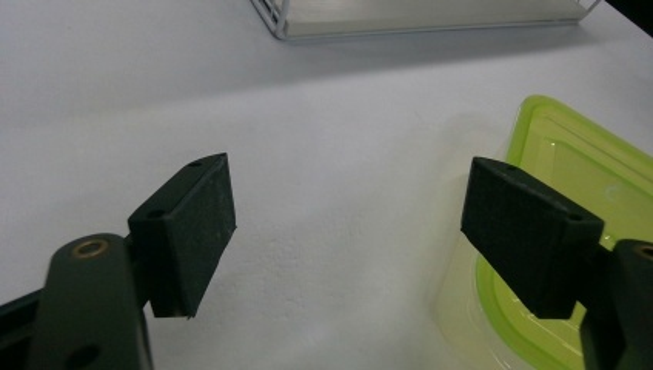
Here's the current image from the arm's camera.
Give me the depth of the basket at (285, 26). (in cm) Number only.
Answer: 22.3
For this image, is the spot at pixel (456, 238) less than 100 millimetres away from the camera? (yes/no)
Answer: No
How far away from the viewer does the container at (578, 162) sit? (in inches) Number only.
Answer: 10.1
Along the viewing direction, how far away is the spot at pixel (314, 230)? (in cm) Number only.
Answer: 16.0
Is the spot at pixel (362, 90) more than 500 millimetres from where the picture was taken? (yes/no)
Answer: No
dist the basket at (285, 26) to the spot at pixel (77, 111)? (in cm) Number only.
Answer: 13.3
